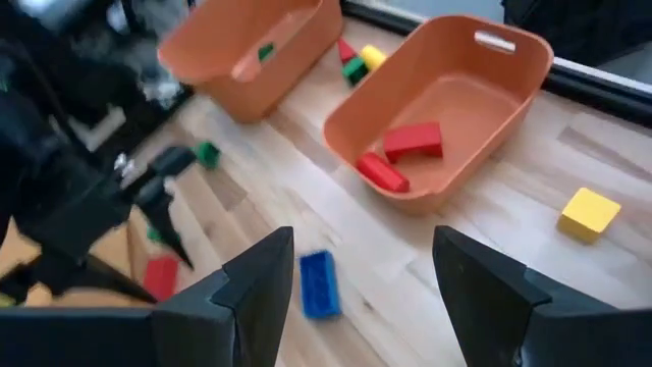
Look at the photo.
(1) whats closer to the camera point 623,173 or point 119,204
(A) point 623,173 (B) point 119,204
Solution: (B)
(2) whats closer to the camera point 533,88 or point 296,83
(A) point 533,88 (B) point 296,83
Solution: (A)
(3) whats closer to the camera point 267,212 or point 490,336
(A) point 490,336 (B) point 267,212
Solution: (A)
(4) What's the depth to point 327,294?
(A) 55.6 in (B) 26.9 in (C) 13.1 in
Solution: (C)
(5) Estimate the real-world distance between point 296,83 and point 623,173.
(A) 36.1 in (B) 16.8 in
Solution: (B)
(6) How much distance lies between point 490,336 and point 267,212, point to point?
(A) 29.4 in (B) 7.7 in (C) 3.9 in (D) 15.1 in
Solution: (D)
